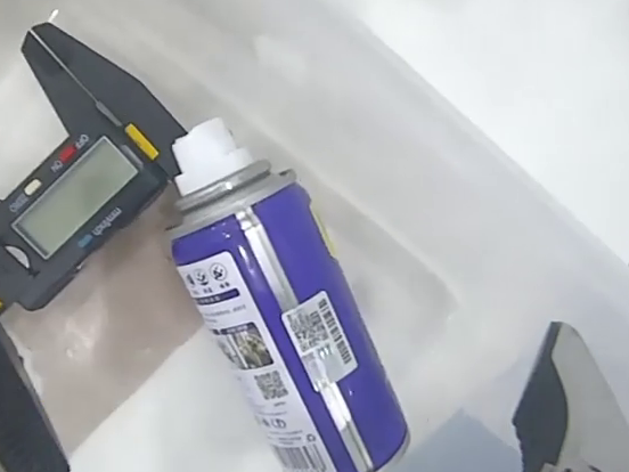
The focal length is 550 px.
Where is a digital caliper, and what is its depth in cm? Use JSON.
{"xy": [73, 221], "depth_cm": 16.6}
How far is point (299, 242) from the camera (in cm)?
14.9
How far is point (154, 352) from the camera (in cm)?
19.4
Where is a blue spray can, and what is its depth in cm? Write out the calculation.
Pixel: (284, 330)
Edges: (212, 333), (342, 275)
Apparent size = √((342 − 212)² + (333 − 275)²) = 142 px
Actual size ≈ 4.0 cm
Distance from the camera = focal length × actual size / apparent size = 550 × 4.0 / 142 = 15.5 cm
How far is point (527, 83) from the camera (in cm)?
19.2
